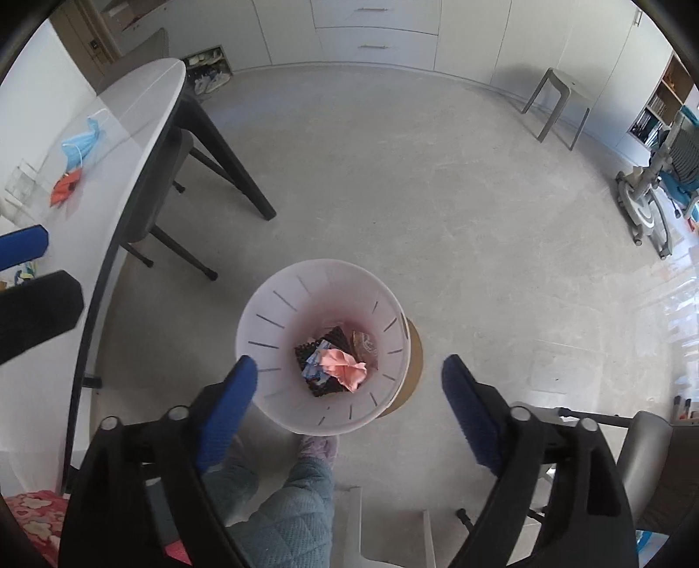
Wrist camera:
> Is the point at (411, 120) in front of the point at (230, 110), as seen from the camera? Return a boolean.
true
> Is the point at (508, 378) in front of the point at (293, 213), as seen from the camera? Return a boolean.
true
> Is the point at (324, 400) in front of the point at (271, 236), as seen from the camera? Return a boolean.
true
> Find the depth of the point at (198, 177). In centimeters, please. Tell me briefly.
The point at (198, 177) sits 118.2 cm from the camera.
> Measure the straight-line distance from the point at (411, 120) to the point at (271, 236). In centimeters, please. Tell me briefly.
distance from the point at (411, 120) to the point at (271, 236) is roughly 93.2 cm
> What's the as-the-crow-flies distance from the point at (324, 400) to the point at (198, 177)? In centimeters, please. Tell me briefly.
The distance separating the point at (324, 400) and the point at (198, 177) is roughly 130.2 cm.
